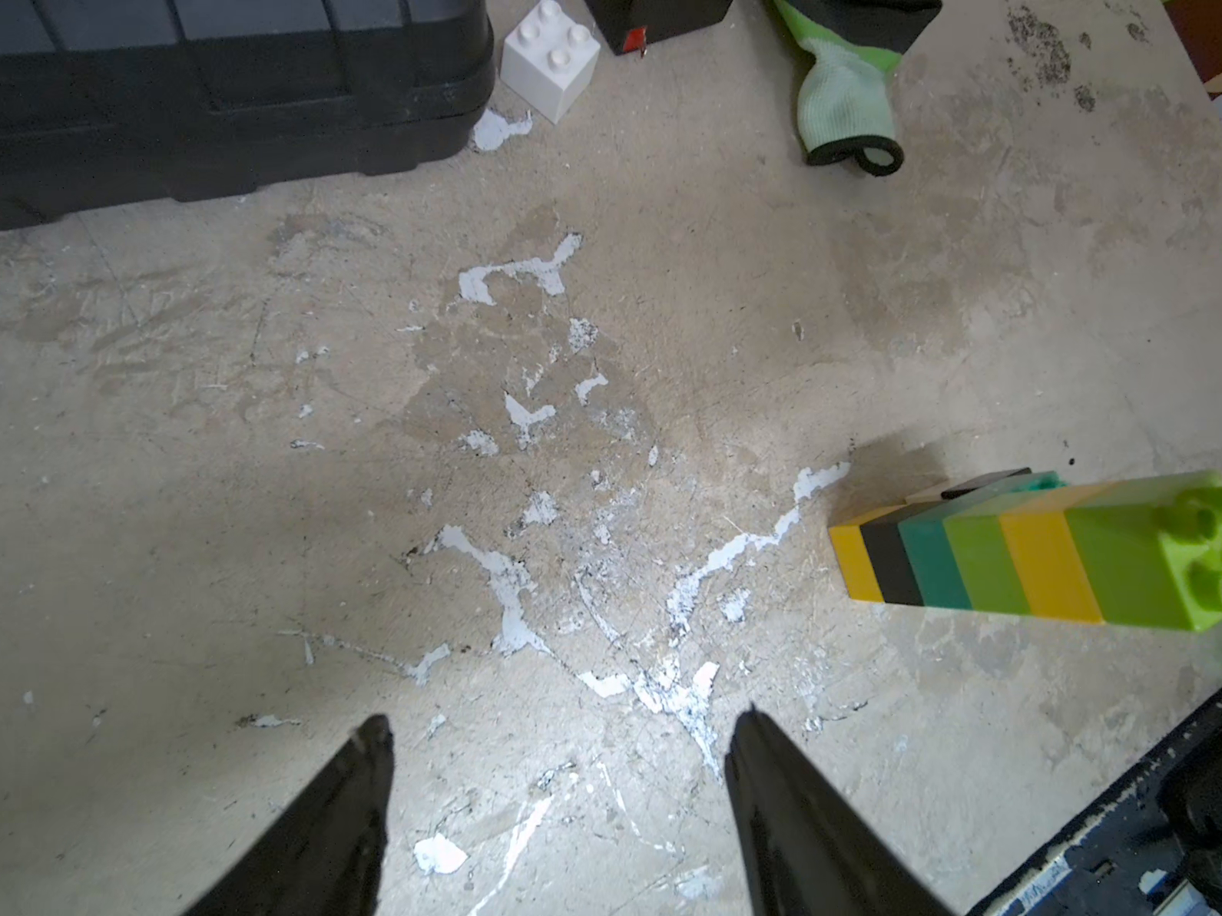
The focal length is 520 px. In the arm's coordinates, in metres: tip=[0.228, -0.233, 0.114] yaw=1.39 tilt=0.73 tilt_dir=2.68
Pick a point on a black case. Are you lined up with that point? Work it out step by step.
Black case: at (24, 110)
Going straight down, the gripper lands at: (506, 661)
Offset right in the image ≈ -0.138 m
Offset up in the image ≈ 0.141 m
Image right, in the arm's axes = (cos(yaw), sin(yaw)) = (cos(1.39), sin(1.39)) = (0.180, 0.984)
Image up, in the arm's axes = (-sin(yaw), cos(yaw)) = (-0.984, 0.180)
Move = offset right × image right + offset up × image up = -0.138 × (0.180, 0.984) + 0.141 × (-0.984, 0.180) = (-0.164, -0.110) m
Target = tip + move = (0.228, -0.233) + (-0.164, -0.110) = (0.064, -0.343) m
Length of the move = √((-0.164)² + (-0.110)²) = 0.197 m
Lined up (within 0.02 m)? 0.197 ≥ 0.02, so no
